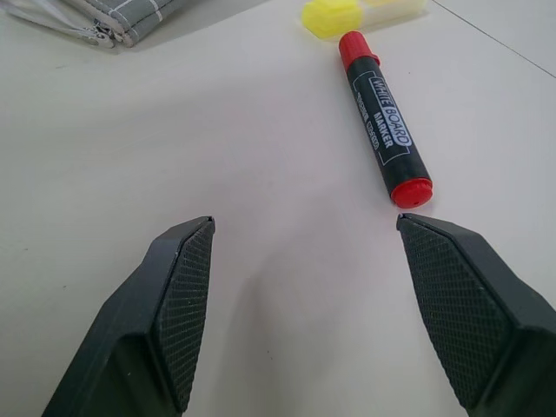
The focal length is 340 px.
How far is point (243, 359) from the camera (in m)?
0.106
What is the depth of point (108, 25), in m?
0.188
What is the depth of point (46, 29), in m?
0.188
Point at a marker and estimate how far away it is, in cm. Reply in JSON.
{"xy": [406, 177], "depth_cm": 14.5}
